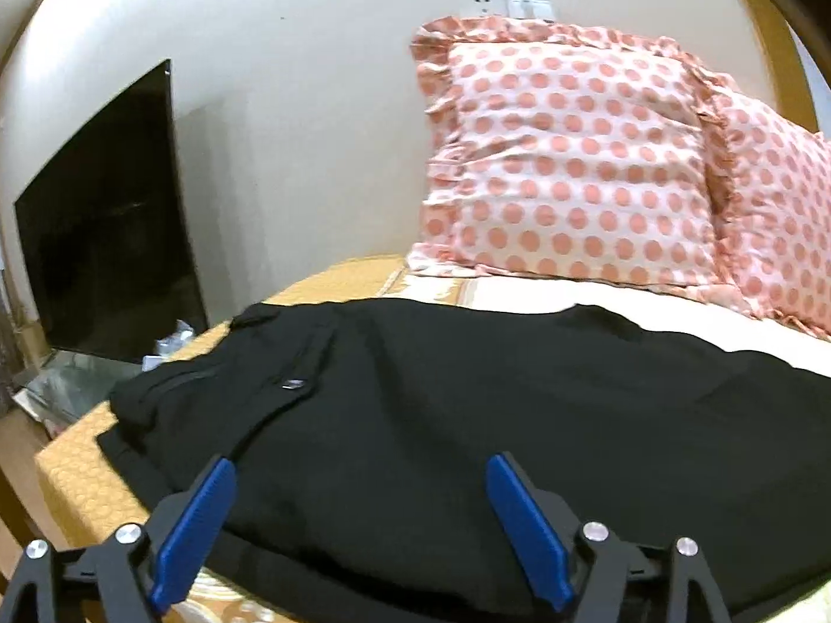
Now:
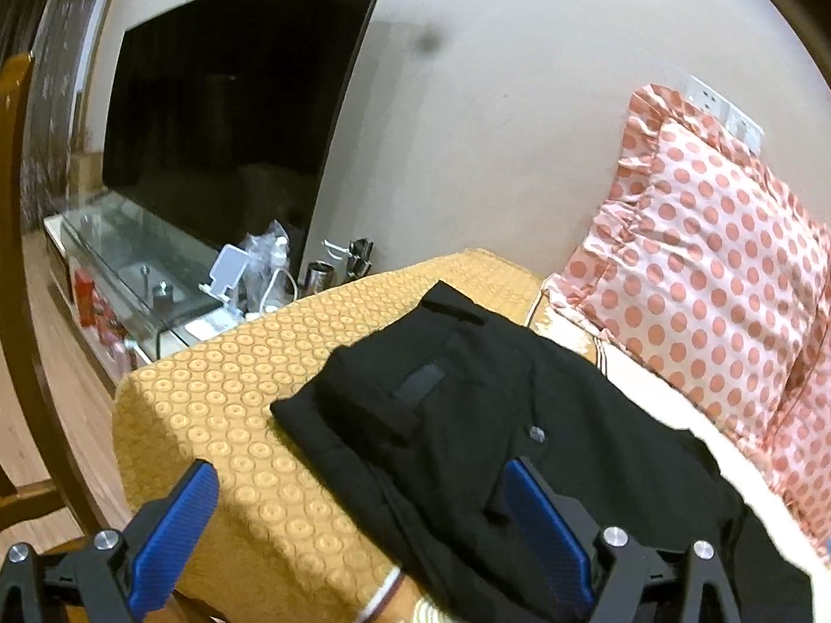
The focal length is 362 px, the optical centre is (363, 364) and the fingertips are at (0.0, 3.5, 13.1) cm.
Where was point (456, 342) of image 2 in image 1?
[246, 345]
